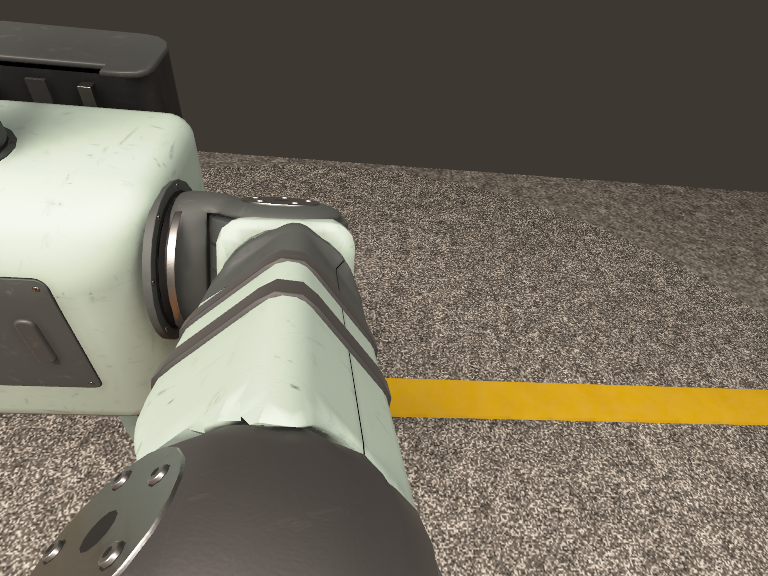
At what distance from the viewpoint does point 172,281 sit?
1.078 ft

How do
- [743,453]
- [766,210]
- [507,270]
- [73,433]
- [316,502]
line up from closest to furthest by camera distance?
[316,502] < [73,433] < [743,453] < [507,270] < [766,210]

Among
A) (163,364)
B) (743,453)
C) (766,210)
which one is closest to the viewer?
(163,364)

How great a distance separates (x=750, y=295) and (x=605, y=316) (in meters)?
0.779

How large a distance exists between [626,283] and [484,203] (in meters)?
0.783

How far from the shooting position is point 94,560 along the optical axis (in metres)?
0.084

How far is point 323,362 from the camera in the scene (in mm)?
152

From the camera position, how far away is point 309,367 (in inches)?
5.45

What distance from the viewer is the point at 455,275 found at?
6.915ft

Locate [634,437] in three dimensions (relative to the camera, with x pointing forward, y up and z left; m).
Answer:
(1.635, -0.505, -0.846)

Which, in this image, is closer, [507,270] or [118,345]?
[118,345]

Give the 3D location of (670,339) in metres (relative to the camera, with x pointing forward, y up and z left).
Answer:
(1.970, -0.210, -1.167)

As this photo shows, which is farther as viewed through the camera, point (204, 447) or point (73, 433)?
point (73, 433)

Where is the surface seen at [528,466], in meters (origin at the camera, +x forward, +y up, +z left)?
(1.523, -0.562, -0.455)

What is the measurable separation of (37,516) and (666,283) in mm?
2480

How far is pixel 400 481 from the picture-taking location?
0.480 feet

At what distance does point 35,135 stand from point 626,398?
73.04 inches

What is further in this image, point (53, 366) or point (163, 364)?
point (53, 366)

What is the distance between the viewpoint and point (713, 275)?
2.289 meters

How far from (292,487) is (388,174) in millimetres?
2606

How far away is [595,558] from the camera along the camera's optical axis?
1352 millimetres

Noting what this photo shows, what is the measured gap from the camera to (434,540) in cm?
134.3

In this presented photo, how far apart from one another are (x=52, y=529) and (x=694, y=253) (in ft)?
9.108
